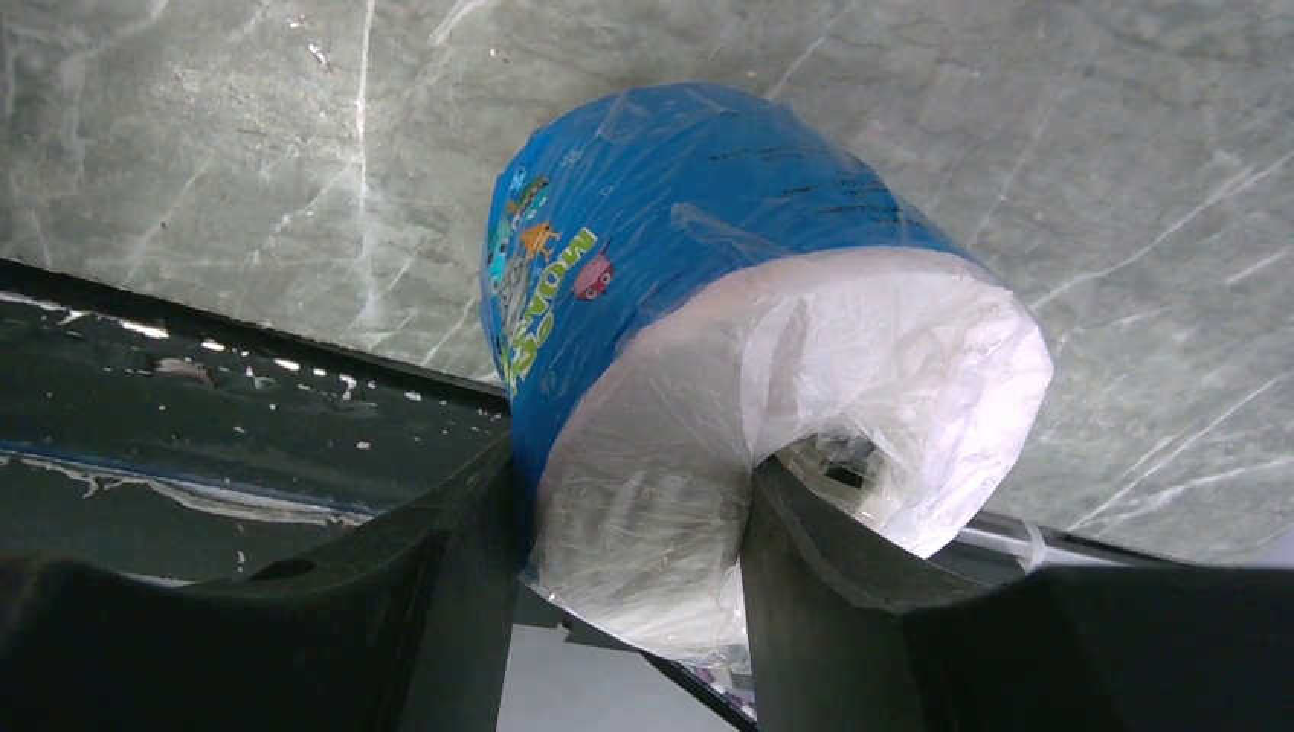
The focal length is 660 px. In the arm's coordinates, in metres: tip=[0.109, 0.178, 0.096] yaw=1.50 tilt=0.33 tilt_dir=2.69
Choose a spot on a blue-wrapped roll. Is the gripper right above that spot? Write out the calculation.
Blue-wrapped roll: at (717, 276)
Spot straight below the gripper: (610, 276)
Error right in the image ≈ 0.011 m
Error up in the image ≈ 0.053 m
Image right, in the arm's axes = (cos(yaw), sin(yaw)) = (cos(1.50), sin(1.50)) = (0.071, 0.997)
Image up, in the arm's axes = (-sin(yaw), cos(yaw)) = (-0.997, 0.071)
Move = error right × image right + error up × image up = 0.011 × (0.071, 0.997) + 0.053 × (-0.997, 0.071) = (-0.052, 0.015) m
New position = tip + move = (0.109, 0.178) + (-0.052, 0.015) = (0.057, 0.193) m
Distance to move = √((-0.052)² + 0.015²) = 0.054 m
Lined up (within 0.02 m)? 0.054 ≥ 0.02, so no
